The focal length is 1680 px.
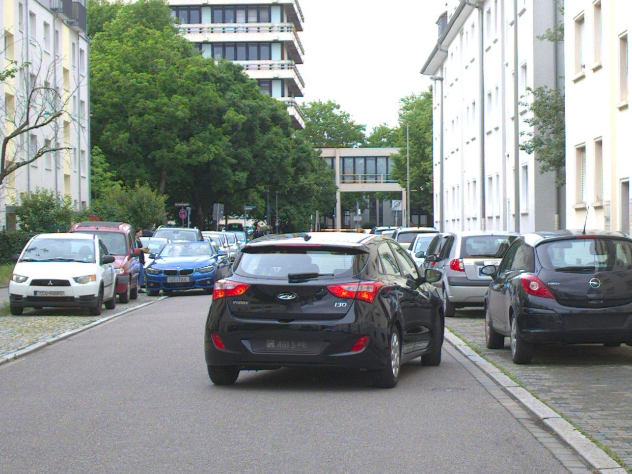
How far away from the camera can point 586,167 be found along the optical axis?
4167 cm

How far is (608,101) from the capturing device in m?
38.1

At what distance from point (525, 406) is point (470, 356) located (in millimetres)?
5573

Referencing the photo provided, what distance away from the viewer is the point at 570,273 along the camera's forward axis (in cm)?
1829

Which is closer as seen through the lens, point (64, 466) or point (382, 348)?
point (64, 466)

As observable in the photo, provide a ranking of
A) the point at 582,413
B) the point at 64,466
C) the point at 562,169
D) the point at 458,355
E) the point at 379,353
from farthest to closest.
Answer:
the point at 562,169
the point at 458,355
the point at 379,353
the point at 582,413
the point at 64,466

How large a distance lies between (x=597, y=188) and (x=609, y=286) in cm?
2331

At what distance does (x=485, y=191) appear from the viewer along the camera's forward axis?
67390 millimetres

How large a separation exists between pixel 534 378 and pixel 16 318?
14.4 meters

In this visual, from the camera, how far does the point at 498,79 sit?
63826mm

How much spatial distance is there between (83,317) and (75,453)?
17.9m

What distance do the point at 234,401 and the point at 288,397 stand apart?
550mm

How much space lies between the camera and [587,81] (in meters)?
41.1

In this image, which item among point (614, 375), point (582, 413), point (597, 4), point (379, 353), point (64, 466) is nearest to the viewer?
point (64, 466)

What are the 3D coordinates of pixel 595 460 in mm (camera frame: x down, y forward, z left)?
(1435, 10861, -1811)

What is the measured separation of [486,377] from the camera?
55.4ft

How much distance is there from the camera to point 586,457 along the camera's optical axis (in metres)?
11.1

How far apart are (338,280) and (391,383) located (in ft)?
3.58

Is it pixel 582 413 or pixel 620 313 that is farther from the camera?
pixel 620 313

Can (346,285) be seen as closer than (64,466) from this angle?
No

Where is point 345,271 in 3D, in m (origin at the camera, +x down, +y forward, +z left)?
(0.31, 15.32, -0.27)

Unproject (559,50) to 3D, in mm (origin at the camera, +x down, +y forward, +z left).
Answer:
(-5413, 49198, -7114)

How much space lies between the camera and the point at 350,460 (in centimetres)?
1096
